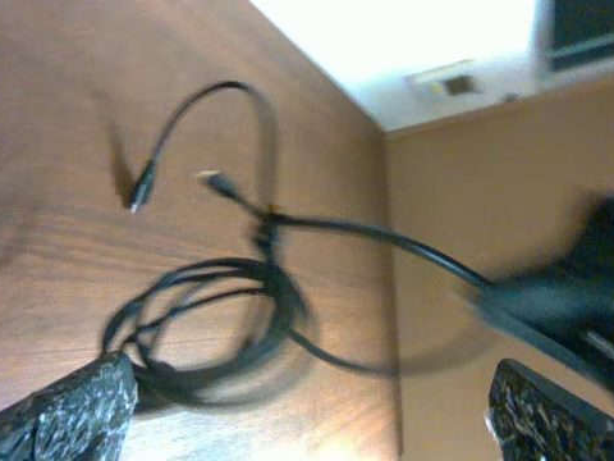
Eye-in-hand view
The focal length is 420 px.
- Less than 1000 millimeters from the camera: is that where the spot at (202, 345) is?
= yes
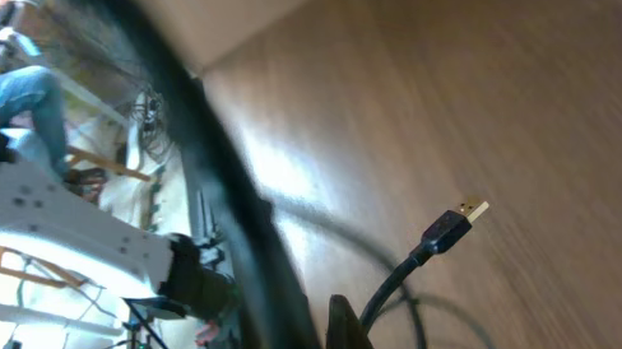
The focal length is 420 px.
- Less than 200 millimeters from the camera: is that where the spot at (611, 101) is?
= no
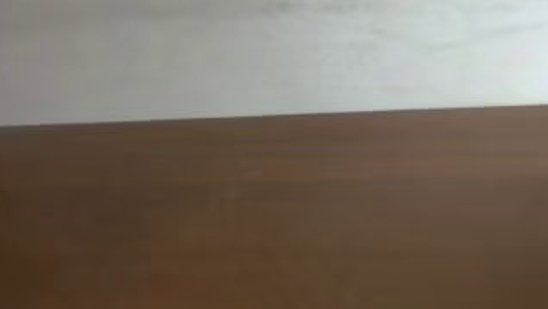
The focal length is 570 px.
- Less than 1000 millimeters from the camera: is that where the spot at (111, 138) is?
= yes
